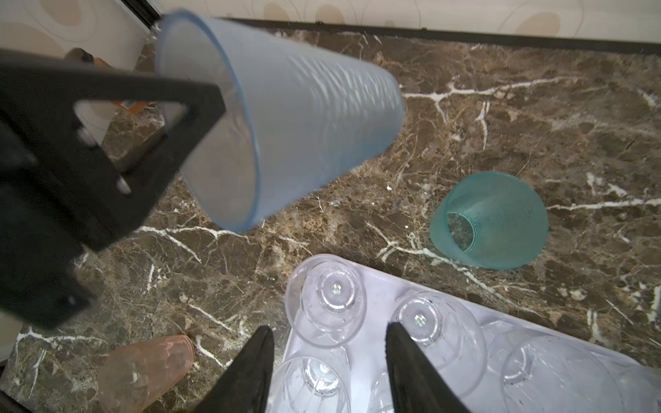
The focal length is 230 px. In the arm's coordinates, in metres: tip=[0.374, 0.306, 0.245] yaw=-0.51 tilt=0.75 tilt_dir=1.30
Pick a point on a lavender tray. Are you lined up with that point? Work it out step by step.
Lavender tray: at (377, 284)
Going straight down, the gripper lands at: (361, 293)
Gap right in the image ≈ 0.017 m
Gap up in the image ≈ 0.006 m
Image right, in the arm's axes = (cos(yaw), sin(yaw)) = (cos(-0.51), sin(-0.51)) = (0.873, -0.488)
Image up, in the arm's axes = (-sin(yaw), cos(yaw)) = (0.488, 0.873)
Move = gap right × image right + gap up × image up = 0.017 × (0.873, -0.488) + 0.006 × (0.488, 0.873) = (0.018, -0.003) m
Goal = tip + move = (0.374, 0.306) + (0.018, -0.003) = (0.392, 0.303) m
Length of the move = √(0.018² + (-0.003)²) = 0.018 m
Lined up (within 0.02 m)? 0.018 < 0.02, so yes
